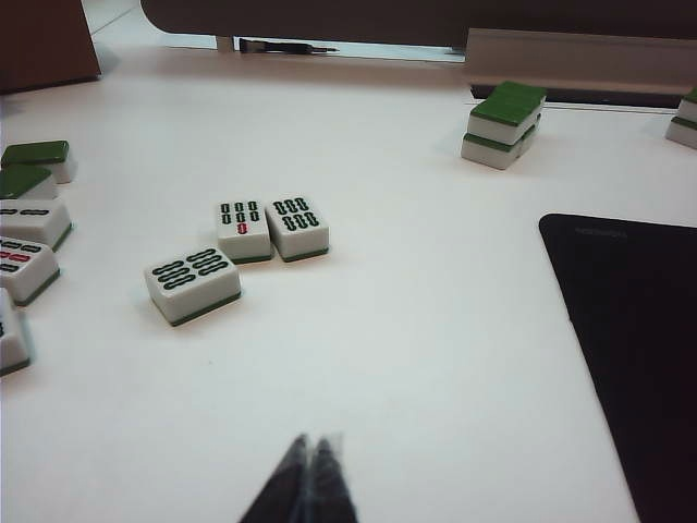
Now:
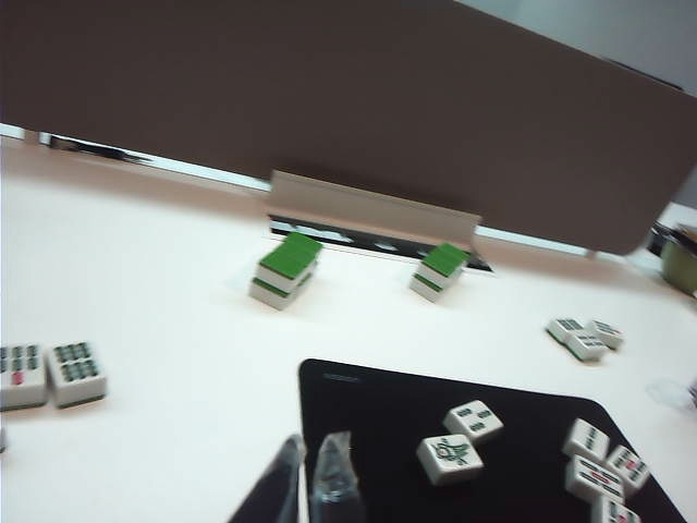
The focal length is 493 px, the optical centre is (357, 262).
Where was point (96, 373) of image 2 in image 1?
[317, 223]
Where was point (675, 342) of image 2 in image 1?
out of view
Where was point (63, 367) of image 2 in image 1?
[285, 218]
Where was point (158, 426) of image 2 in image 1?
[387, 278]
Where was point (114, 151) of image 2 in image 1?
[301, 46]
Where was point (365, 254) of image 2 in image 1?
[598, 109]
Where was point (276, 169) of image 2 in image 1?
[471, 27]
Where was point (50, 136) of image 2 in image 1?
[239, 40]
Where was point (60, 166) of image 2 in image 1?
[256, 66]
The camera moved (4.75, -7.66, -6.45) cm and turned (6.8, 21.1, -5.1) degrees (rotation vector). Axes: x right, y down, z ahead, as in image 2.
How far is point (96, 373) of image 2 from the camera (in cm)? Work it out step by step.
In image 1: (317, 223)
Lens distortion: small
Without the rotation = (317, 223) rotated by (-6.8, -21.1, 5.1) degrees = (121, 269)
Parallax in y = 269 - 373 = -104 px
Pixels from centre = 269 - 262 = 7 px
Depth = (focal length · move down - pixels from centre · move ahead) / parallax = (493 · (-7.66) - 7 · (-6.45)) / (-104) = (-3776.38 - (-45.15)) / (-104) = -3731.23 / (-104) = 35.9 cm
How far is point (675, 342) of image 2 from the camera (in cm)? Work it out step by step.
In image 1: out of view, so can't triangulate
Depth ≈ 81.0 cm
